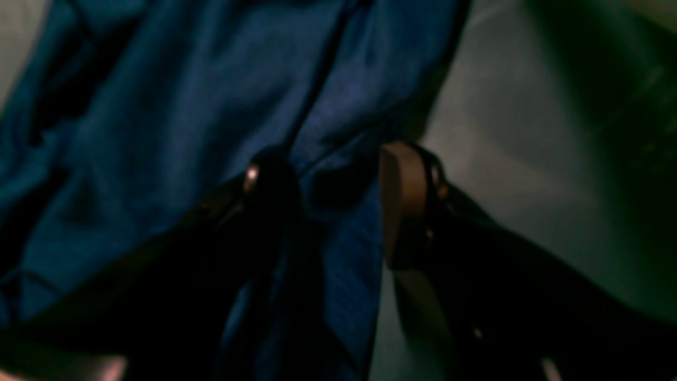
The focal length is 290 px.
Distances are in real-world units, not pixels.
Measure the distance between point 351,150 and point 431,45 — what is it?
0.06 m

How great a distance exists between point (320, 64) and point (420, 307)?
0.10m

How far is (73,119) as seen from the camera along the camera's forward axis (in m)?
0.13

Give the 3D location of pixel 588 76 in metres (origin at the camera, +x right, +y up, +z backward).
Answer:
(0.099, 0.047, -0.114)

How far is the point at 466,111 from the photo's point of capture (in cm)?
12.0

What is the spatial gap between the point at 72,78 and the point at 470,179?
0.18 meters

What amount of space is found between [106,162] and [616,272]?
0.21 metres

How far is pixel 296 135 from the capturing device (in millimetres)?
111

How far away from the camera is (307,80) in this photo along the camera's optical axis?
4.32 inches

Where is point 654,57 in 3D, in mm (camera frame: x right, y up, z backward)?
(123, 54, -111)

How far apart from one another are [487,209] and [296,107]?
86mm

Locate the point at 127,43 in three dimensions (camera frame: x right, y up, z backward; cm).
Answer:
(-9.8, 6.8, -12.8)

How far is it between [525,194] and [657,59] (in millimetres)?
75

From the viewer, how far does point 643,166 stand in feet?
0.36

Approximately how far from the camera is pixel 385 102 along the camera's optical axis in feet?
0.35

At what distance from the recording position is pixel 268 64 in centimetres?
11.6

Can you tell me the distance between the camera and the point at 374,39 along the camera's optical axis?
11.6cm

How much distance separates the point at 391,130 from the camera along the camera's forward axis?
0.11 meters
